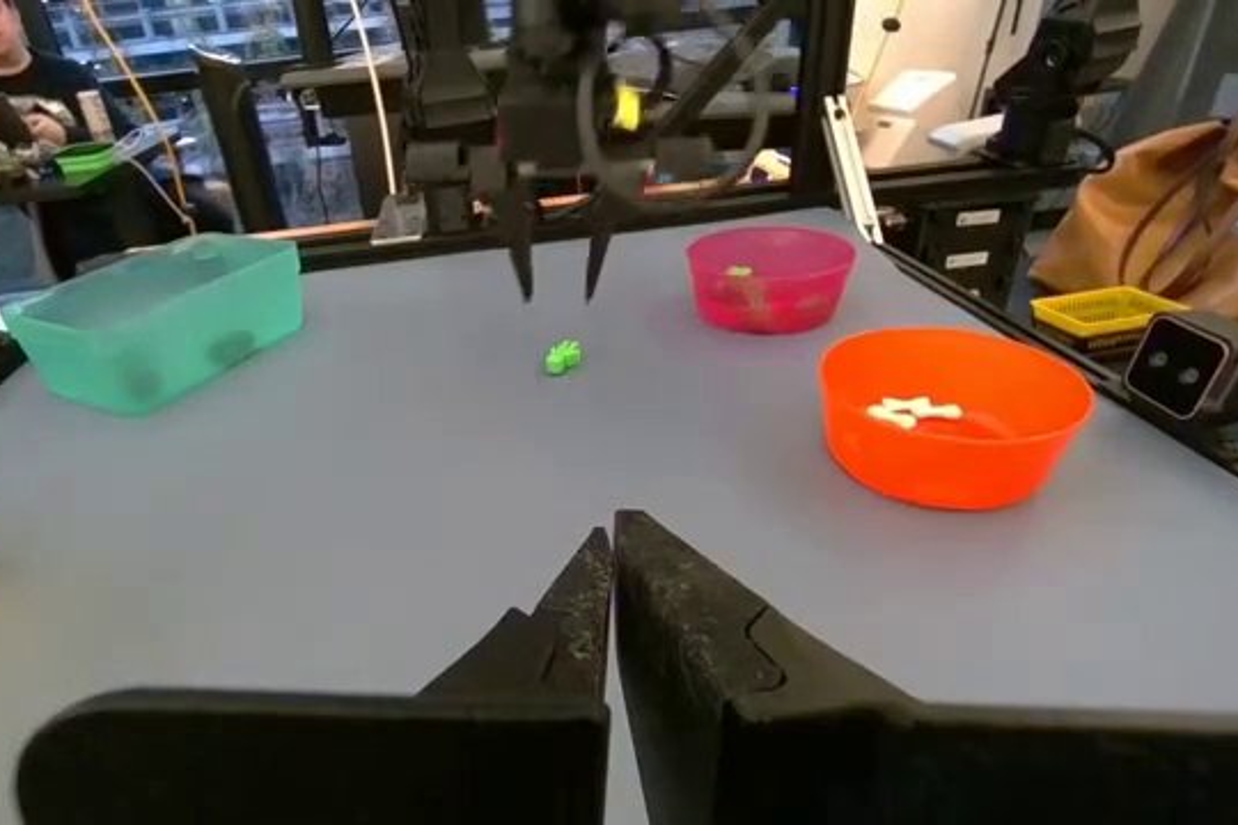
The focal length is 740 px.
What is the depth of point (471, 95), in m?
0.662
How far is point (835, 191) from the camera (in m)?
0.736
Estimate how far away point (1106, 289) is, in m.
1.104
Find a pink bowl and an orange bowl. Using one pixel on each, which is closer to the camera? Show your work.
Pink bowl: pixel (753, 287), depth ≈ 49.9 cm
Orange bowl: pixel (970, 461), depth ≈ 32.0 cm
Comparison: 32.0 < 49.9
Closer to the camera: orange bowl
